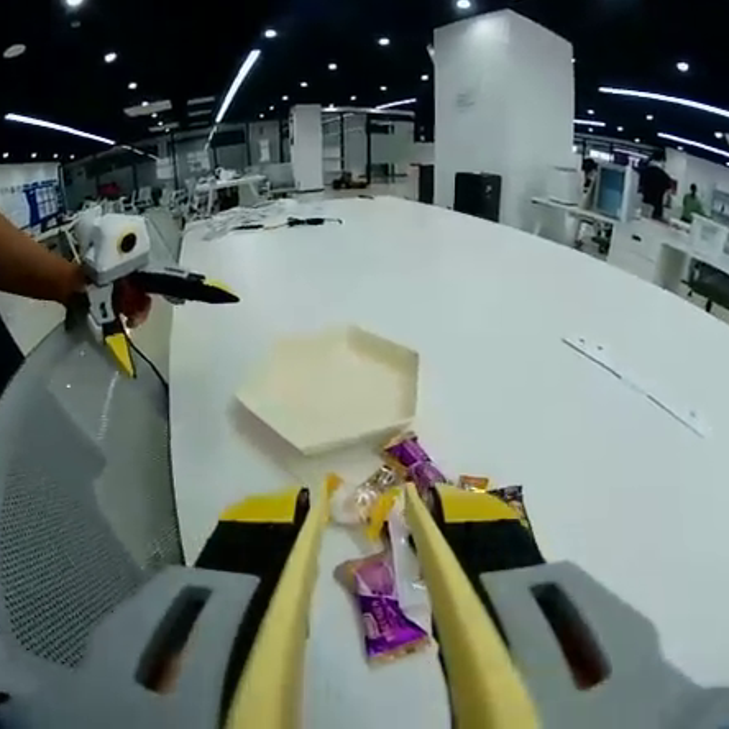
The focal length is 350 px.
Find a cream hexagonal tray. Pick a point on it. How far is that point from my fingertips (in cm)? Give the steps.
Where the fingertips would meet: at (400, 480), depth: about 12.8 cm
Cream hexagonal tray: at (330, 388), depth: about 41.3 cm
Ahead = object depth - fingertip depth = 41.3 - 12.8 = 28.5 cm
Right of the fingertips: about -6.0 cm
Down from the fingertips: about 0.4 cm
Distance = sqrt(ahead^2 + right^2 + down^2) = sqrt(28.5^2 + (-6.0)^2 + 0.4^2) = 29.1 cm
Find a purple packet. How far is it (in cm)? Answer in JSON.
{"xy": [393, 634], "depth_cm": 16.6}
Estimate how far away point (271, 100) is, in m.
5.142
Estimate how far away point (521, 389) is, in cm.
40.8
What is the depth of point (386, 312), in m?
0.595
